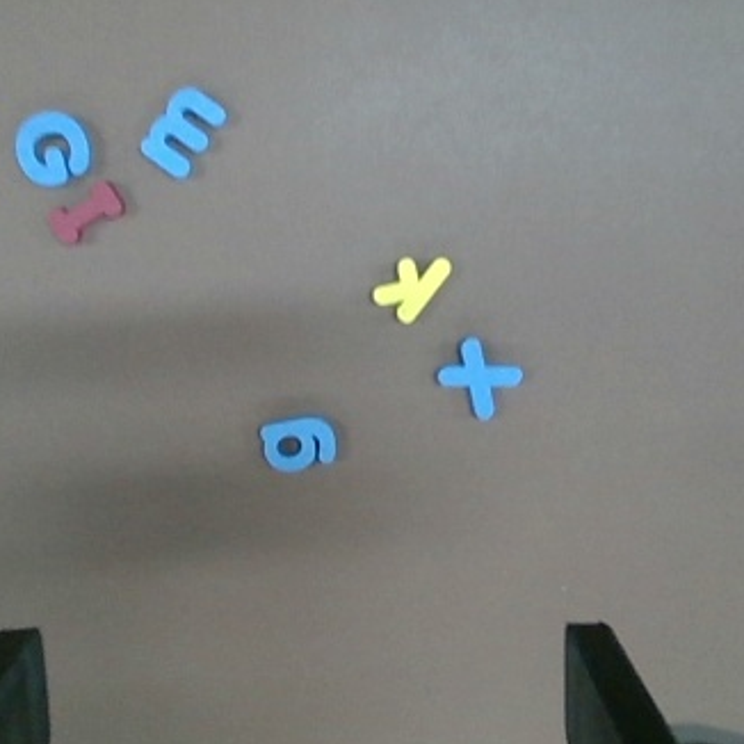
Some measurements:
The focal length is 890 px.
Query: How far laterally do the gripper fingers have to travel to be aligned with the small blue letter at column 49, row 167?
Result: Around 4.9 in left.
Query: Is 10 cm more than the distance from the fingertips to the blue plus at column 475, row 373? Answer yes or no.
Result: No
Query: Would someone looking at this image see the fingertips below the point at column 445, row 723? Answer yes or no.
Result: No.
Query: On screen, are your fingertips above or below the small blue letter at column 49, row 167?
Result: In the picture, the fingertips are below the small blue letter at column 49, row 167.
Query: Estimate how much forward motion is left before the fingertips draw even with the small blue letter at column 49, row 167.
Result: Around 9.2 in forward.
